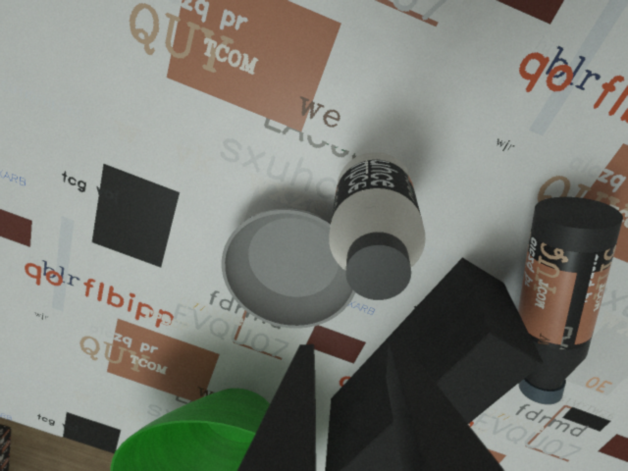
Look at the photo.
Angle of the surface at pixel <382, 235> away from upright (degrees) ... 0°
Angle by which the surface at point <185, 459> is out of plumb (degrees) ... 35°
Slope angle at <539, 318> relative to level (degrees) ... 48°
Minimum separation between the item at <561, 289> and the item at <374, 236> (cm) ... 7.2 cm
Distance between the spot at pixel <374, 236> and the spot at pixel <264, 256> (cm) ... 13.5 cm
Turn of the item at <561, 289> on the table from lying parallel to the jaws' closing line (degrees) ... 87°
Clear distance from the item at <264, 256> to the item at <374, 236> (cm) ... 0.4 cm
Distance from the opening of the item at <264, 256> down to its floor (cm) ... 1.9 cm
